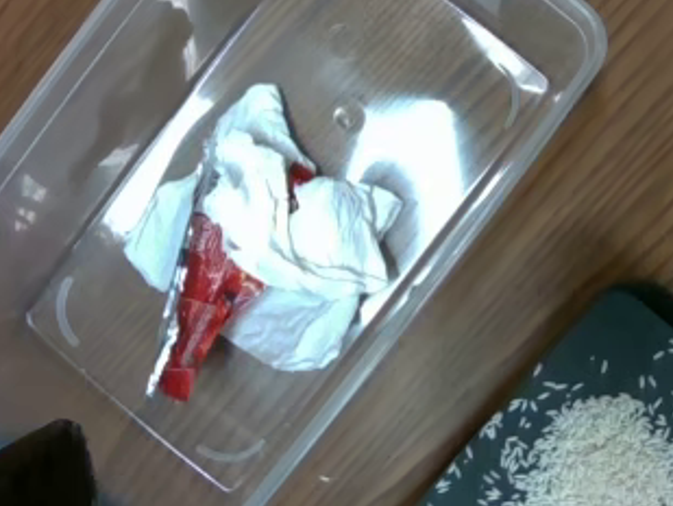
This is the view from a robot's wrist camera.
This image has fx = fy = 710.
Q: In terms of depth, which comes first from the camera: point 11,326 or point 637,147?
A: Point 637,147.
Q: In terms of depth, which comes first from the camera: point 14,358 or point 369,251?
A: Point 369,251.
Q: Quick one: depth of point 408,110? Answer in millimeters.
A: About 381 millimetres.
